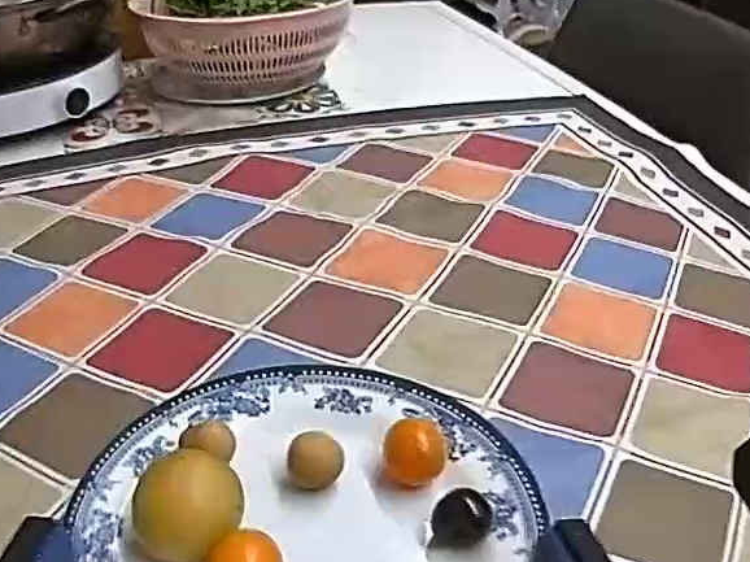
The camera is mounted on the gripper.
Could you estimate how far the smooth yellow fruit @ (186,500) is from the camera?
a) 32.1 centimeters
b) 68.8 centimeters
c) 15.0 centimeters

a

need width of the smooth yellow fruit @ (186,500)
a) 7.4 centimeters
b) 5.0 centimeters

b

